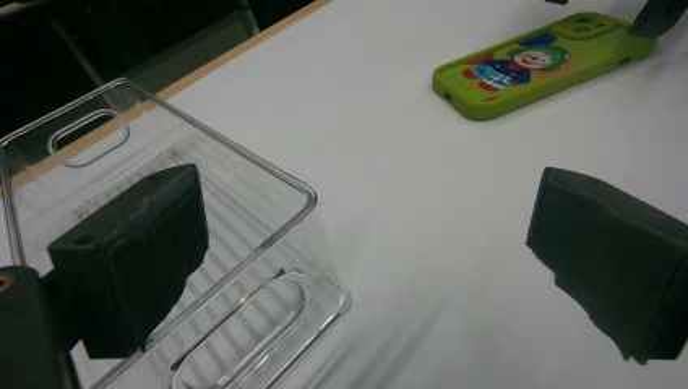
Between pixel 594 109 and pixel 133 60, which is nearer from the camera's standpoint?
pixel 594 109

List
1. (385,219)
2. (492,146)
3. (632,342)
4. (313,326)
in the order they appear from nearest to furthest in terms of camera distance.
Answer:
(632,342) < (313,326) < (385,219) < (492,146)

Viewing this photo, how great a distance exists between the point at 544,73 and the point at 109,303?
294 millimetres

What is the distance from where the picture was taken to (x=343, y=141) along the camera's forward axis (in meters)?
0.275

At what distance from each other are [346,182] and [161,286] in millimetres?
176

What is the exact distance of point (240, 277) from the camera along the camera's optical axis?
0.119 meters

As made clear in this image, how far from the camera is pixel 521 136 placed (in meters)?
0.232

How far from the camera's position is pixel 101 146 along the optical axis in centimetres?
38.0

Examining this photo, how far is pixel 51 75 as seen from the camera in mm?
1304

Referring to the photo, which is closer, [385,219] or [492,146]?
[385,219]

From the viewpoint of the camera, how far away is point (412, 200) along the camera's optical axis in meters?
0.216

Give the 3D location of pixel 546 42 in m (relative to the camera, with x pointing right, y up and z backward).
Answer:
(0.166, 0.125, -0.288)

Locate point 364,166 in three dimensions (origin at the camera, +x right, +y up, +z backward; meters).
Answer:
(0.014, 0.020, -0.249)

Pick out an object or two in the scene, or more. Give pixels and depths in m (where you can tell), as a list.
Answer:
- green phone case (542, 64): 0.266 m
- clear plastic tray (239, 255)

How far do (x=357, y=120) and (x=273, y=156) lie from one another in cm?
7.5

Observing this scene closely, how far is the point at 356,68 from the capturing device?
36.1cm

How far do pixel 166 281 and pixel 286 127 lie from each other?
249 millimetres

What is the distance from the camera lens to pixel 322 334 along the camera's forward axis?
0.169 m
